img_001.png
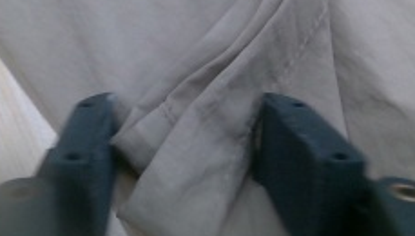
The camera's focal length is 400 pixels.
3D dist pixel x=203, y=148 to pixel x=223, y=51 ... 1.4 inches
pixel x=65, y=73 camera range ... 4.3 inches
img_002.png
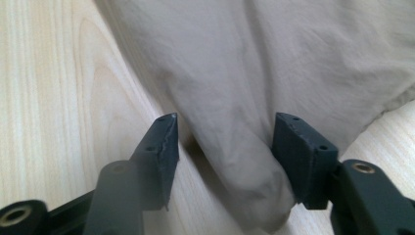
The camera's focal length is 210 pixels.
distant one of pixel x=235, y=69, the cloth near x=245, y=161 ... pixel x=235, y=69
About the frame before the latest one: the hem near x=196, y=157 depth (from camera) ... 3.6 inches
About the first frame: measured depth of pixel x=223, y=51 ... 4.6 inches
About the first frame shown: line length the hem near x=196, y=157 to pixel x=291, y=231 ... 1.0 inches
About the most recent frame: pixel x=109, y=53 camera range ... 5.2 inches
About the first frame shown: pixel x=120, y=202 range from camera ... 3.6 inches
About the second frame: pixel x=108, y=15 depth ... 5.7 inches
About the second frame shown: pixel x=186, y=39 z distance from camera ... 5.4 inches
